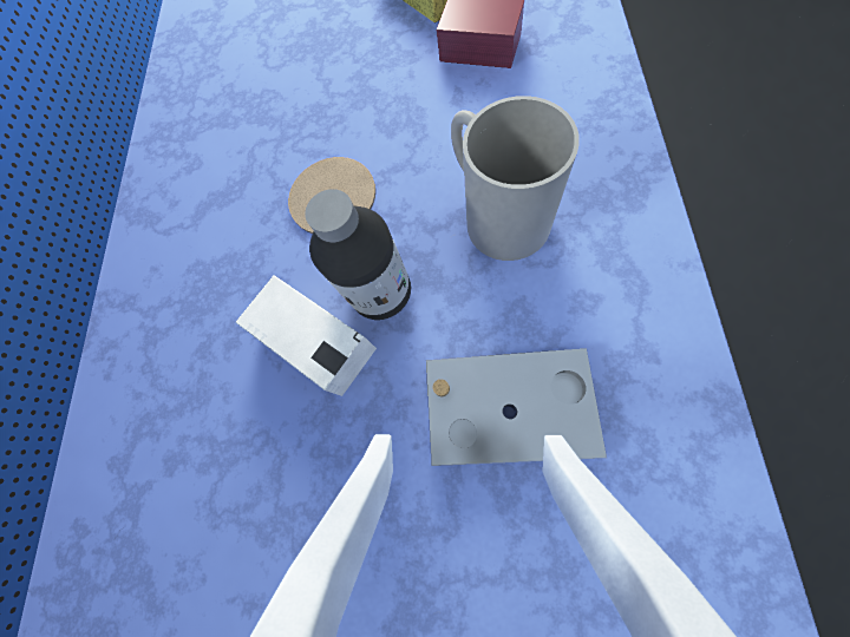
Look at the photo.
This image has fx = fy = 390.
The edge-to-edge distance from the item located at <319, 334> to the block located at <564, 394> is 49 mm.
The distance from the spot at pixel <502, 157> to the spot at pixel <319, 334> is 213 mm.
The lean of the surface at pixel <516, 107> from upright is 0°.
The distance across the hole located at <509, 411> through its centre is 11 mm.
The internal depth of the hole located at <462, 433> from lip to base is 4 mm.
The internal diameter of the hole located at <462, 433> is 21 mm.
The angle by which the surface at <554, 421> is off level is 0°.
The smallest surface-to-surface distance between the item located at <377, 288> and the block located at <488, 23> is 250 mm.
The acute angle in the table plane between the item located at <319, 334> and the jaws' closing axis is 35°.
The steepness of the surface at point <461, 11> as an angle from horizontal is 0°.
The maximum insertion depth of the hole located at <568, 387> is 10 mm.
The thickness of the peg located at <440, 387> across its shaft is 12 mm.
